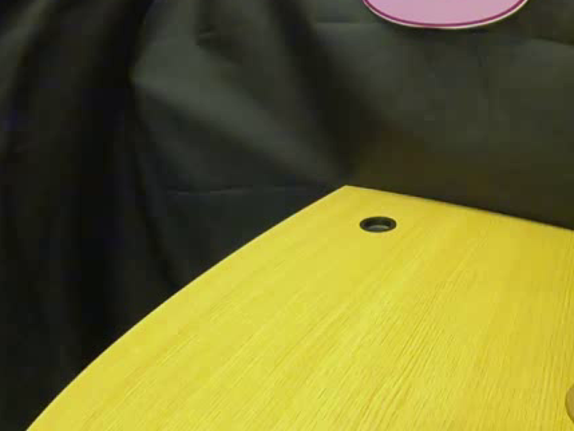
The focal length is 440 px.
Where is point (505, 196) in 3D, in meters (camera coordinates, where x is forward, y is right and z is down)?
(0.588, 0.321, -0.042)

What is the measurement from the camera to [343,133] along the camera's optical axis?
2.270 ft

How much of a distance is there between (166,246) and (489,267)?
57.1 centimetres

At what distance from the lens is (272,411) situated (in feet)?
1.004

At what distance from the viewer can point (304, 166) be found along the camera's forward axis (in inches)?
28.72

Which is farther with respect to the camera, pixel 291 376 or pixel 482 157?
pixel 482 157

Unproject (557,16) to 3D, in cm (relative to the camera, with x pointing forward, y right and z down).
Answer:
(45.2, 29.9, -33.5)

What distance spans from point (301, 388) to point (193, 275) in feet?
1.733

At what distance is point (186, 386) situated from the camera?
348mm

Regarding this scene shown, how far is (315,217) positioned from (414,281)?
23.3 cm

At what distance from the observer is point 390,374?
324 mm

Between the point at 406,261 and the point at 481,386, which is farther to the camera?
the point at 406,261

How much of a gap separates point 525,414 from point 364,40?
0.600 m

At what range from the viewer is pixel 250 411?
310 millimetres

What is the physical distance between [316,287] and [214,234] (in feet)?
1.196

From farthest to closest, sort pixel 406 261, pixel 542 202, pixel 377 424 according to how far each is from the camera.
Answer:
pixel 542 202
pixel 406 261
pixel 377 424

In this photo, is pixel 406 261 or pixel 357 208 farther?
pixel 357 208

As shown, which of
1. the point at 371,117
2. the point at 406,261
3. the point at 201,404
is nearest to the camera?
the point at 201,404

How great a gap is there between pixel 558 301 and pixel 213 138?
0.596m

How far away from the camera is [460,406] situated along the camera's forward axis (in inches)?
10.80

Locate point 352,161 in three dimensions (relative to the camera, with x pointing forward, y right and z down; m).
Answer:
(0.705, 0.102, -0.099)

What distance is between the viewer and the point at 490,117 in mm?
557

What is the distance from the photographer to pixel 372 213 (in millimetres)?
645
